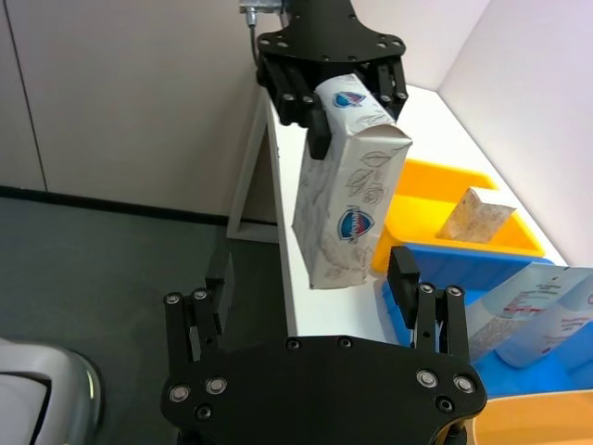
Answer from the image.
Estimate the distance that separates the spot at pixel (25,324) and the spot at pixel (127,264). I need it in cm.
~29.9 cm

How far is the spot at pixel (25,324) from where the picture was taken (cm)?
~96.0 cm

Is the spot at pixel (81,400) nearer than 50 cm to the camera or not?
No

